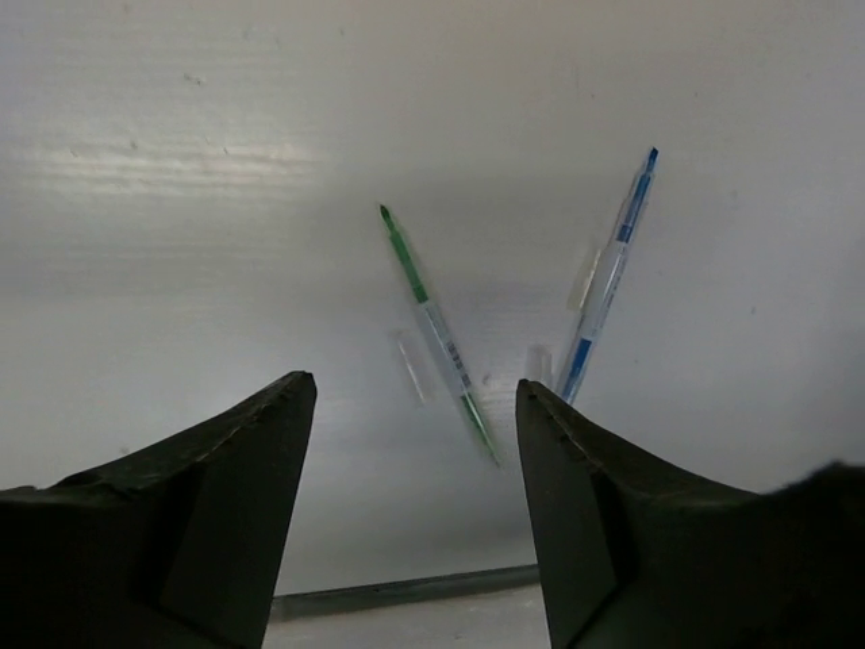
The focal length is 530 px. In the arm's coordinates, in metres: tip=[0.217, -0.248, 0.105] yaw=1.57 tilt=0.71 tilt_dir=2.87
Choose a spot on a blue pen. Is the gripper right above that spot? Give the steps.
Blue pen: at (611, 264)
Where the gripper would land: (373, 323)
Error right in the image ≈ 0.114 m
Error up in the image ≈ 0.026 m
Image right, in the arm's axes = (cos(yaw), sin(yaw)) = (cos(1.57), sin(1.57)) = (0.001, 1.000)
Image up, in the arm's axes = (-sin(yaw), cos(yaw)) = (-1.000, 0.001)
Move = error right · image right + error up · image up = 0.114 · (0.001, 1.000) + 0.026 · (-1.000, 0.001) = (-0.026, 0.114) m
Target = tip + move = (0.217, -0.248) + (-0.026, 0.114) = (0.191, -0.134) m
Distance to move = √((-0.026)² + 0.114²) = 0.117 m
Lined up (within 0.02 m)? 0.117 ≥ 0.02, so no
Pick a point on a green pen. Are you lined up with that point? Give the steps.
Green pen: at (457, 379)
Where the gripper would land: (373, 323)
Error right in the image ≈ 0.039 m
Error up in the image ≈ -0.028 m
Image right, in the arm's axes = (cos(yaw), sin(yaw)) = (cos(1.57), sin(1.57)) = (0.001, 1.000)
Image up, in the arm's axes = (-sin(yaw), cos(yaw)) = (-1.000, 0.001)
Move = error right · image right + error up · image up = 0.039 · (0.001, 1.000) + (-0.028) · (-1.000, 0.001) = (0.028, 0.039) m
Target = tip + move = (0.217, -0.248) + (0.028, 0.039) = (0.245, -0.209) m
Distance to move = √(0.028² + 0.039²) = 0.048 m
Lined up (within 0.02 m)? 0.048 ≥ 0.02, so no
